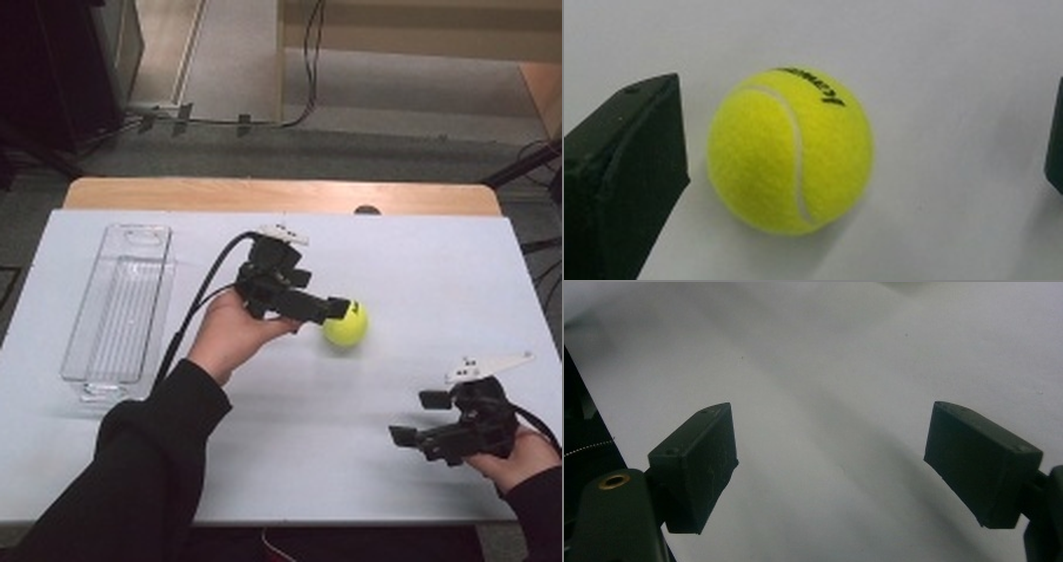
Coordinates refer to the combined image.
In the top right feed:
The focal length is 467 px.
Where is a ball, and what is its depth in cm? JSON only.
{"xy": [791, 150], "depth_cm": 15.9}
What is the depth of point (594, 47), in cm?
22.2
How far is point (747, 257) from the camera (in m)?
0.195
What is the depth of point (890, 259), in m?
0.216
